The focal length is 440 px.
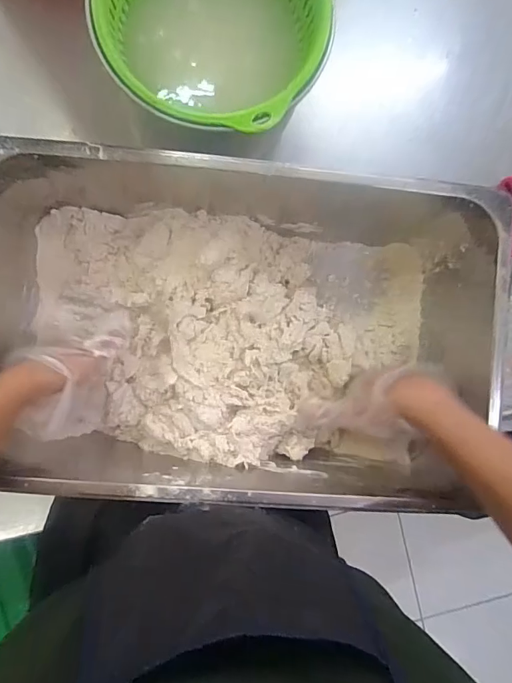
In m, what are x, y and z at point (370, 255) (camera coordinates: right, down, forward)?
(0.147, -0.110, 0.581)

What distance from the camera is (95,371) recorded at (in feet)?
1.454

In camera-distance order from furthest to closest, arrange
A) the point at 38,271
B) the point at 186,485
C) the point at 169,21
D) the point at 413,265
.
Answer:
the point at 413,265, the point at 38,271, the point at 169,21, the point at 186,485

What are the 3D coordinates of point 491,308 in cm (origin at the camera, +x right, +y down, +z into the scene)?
(23.7, -3.2, 46.2)

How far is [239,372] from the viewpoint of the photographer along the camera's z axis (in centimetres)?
50.1

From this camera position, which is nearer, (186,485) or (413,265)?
(186,485)

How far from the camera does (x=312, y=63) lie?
17.41 inches

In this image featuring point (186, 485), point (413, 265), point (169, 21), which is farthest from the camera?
point (413, 265)

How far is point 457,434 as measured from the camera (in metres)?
0.407

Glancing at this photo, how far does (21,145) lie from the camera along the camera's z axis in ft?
1.316

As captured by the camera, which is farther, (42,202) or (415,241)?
(415,241)

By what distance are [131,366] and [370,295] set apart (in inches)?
12.59

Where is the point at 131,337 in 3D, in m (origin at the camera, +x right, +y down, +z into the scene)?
(-0.154, -0.004, 0.532)

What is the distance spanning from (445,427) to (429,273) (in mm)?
225

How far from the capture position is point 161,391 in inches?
20.01

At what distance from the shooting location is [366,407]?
46.7 centimetres

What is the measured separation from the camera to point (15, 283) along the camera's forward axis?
1.542ft

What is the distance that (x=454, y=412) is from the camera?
415 mm

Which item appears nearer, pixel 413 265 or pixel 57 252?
pixel 57 252

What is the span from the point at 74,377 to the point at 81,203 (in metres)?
0.223

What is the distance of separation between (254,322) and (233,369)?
61 mm

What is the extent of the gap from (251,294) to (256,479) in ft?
0.702

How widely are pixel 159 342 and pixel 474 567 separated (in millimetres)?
1245
